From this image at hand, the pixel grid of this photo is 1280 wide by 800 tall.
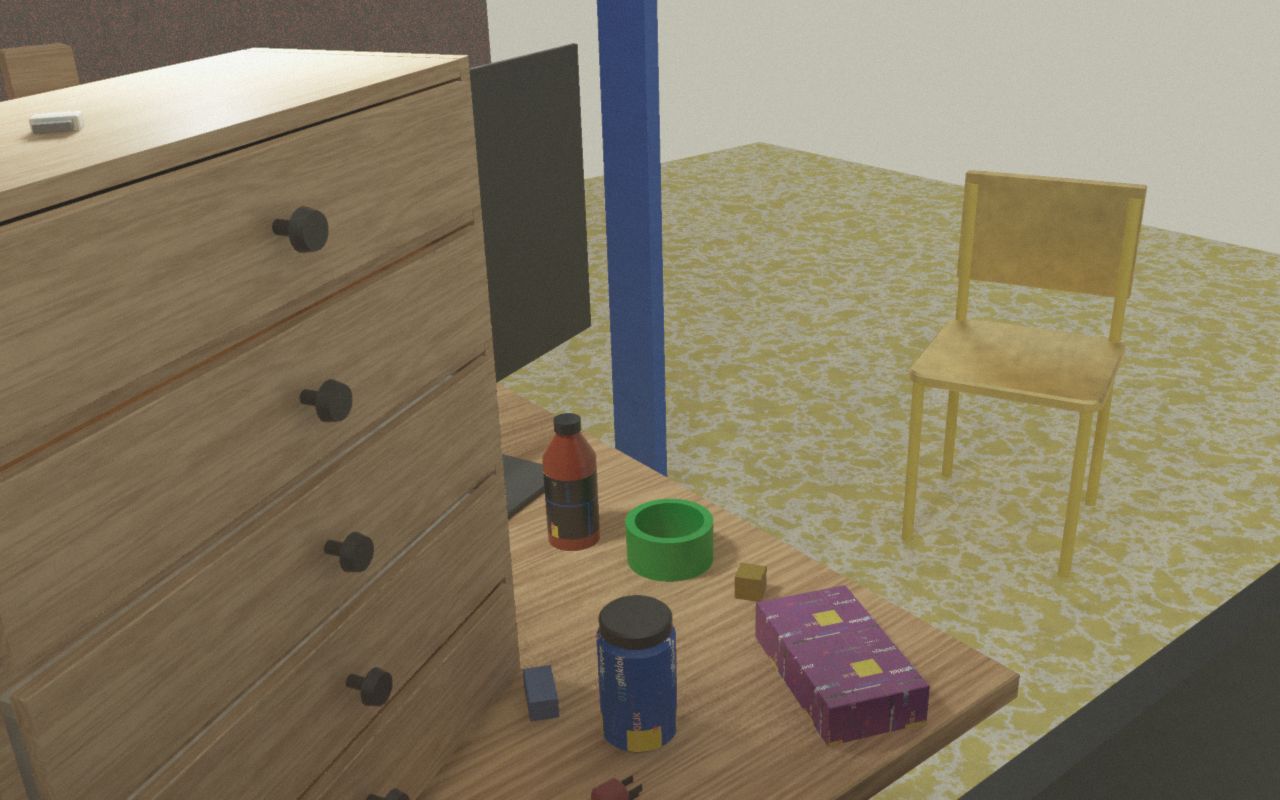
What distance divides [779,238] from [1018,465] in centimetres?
229.0

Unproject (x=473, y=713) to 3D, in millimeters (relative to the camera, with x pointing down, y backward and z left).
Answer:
(273, -1025, 145)

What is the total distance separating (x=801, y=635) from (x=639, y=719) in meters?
0.187

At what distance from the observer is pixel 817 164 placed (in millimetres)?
6644

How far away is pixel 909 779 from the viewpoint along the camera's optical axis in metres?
2.197

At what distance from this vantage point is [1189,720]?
59.2 centimetres

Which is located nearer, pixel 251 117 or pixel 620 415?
pixel 251 117

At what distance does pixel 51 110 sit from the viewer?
73.2cm

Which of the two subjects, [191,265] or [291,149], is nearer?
[191,265]

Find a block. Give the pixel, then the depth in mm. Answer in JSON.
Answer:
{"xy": [750, 582], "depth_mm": 1211}

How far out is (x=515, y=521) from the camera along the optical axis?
1.382 m

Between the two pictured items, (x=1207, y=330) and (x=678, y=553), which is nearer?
(x=678, y=553)

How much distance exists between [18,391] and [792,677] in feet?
2.379

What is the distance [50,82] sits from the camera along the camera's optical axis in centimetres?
218.3

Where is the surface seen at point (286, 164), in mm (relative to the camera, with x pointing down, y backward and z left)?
(-140, -703, 211)

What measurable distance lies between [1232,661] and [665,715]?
1.664 ft

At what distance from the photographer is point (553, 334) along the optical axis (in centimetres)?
154.1

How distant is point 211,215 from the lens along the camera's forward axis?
0.651 m
